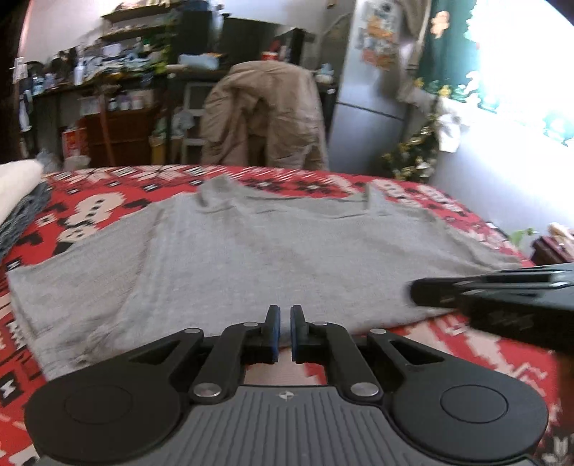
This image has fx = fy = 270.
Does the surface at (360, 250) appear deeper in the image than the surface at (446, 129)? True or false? false
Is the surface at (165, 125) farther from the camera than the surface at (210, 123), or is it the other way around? the surface at (165, 125)
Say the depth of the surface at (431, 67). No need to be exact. about 102 centimetres
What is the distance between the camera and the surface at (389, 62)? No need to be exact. about 126 centimetres
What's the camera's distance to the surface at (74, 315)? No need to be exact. about 14 centimetres
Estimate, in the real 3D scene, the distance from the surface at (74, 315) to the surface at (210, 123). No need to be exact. about 104 centimetres
